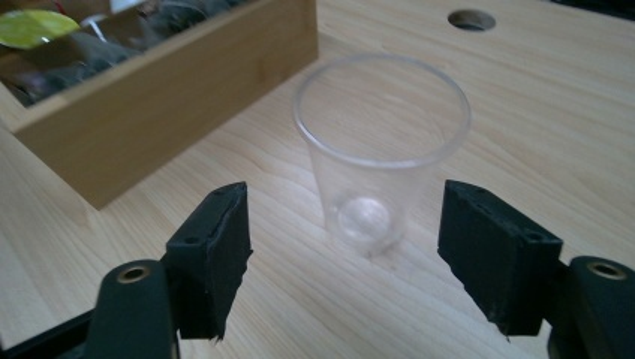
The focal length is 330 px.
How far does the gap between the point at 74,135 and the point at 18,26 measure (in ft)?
0.41

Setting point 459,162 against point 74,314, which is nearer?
point 74,314

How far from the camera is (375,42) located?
332mm

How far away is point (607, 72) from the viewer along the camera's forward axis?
11.24 inches

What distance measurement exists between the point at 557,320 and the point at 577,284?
0.42 inches

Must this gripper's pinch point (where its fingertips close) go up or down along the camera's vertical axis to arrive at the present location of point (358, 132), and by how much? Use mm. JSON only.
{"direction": "up", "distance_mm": 40}

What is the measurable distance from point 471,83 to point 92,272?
1.045 feet

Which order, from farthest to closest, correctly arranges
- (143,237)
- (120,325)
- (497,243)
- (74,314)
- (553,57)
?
(553,57) > (143,237) > (74,314) > (497,243) > (120,325)

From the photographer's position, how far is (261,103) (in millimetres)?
280

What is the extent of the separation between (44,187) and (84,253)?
7.5cm

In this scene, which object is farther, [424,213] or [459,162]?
[459,162]

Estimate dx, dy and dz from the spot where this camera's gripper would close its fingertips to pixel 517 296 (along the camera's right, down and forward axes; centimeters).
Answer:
(3.4, 1.9, -4.3)

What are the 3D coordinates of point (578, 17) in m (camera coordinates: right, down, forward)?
(0.278, -0.172, 0.344)

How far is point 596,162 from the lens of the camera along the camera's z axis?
22.6cm

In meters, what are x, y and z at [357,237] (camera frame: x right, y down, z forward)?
(0.023, 0.033, 0.188)

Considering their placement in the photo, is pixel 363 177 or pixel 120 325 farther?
pixel 363 177

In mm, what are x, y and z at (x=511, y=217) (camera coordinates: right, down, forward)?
(45, 9, 74)

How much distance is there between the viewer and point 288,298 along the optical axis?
0.18 meters

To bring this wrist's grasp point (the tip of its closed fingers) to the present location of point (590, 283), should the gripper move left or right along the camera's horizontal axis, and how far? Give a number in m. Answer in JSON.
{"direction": "right", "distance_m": 0.041}

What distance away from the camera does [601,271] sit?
63mm

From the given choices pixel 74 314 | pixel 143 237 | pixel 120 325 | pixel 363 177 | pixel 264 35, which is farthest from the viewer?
pixel 264 35

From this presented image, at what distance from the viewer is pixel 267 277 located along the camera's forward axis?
18.7 centimetres

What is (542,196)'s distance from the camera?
0.689 ft

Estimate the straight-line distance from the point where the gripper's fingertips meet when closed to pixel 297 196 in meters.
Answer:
0.11

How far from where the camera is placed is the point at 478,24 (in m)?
0.36

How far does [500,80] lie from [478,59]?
3.5 centimetres

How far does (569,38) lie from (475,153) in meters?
0.20
